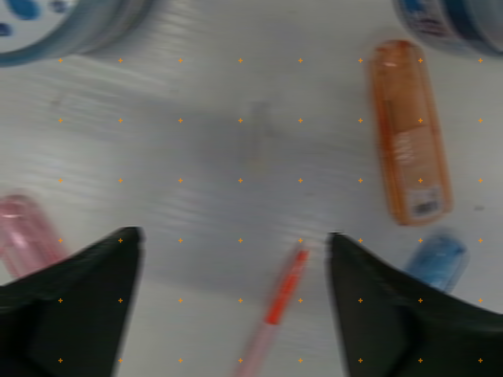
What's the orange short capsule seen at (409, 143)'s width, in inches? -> Roughly 1.0 in
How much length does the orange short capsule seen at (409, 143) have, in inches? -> Roughly 3.3 in
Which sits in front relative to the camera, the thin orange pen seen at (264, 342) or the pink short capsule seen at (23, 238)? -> The pink short capsule
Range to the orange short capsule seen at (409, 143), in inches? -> Roughly 7.0 in
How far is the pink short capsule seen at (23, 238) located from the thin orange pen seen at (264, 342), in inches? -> Roughly 5.3 in
